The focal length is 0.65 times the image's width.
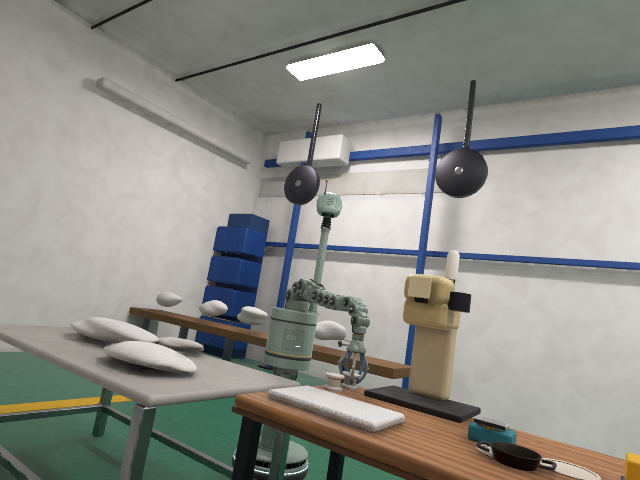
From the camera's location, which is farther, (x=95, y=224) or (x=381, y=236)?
(x=381, y=236)

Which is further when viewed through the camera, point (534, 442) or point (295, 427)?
point (534, 442)

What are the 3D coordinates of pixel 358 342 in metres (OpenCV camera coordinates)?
(0.187, 0.497, 2.048)

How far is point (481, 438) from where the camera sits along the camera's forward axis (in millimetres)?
1412

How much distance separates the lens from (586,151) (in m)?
5.42

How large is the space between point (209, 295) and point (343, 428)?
653.2cm

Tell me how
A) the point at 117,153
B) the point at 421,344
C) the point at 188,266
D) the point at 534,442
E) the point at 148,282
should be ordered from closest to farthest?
the point at 534,442 < the point at 421,344 < the point at 117,153 < the point at 148,282 < the point at 188,266

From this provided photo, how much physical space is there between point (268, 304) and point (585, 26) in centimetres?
609.4

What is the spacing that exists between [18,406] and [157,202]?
3.97 meters

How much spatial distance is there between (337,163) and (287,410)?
6.17 meters

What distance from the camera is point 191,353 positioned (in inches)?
99.83

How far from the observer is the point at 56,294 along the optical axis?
559.6 cm

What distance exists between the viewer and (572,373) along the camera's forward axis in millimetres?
4991

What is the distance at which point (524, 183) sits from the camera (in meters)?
5.75

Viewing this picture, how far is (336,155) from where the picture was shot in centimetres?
708.7

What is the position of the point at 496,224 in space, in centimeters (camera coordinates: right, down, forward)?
(244.4, -21.5, 584.3)

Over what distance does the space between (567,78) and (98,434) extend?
20.605ft

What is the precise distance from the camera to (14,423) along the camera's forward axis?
2.96 metres

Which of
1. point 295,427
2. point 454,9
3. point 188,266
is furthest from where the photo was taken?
point 188,266

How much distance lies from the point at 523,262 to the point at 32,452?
17.504 ft

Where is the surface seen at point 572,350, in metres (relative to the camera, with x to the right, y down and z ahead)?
(3.016, 1.320, 5.040)

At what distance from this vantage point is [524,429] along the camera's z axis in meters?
5.14

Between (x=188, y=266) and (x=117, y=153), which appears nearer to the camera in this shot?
(x=117, y=153)
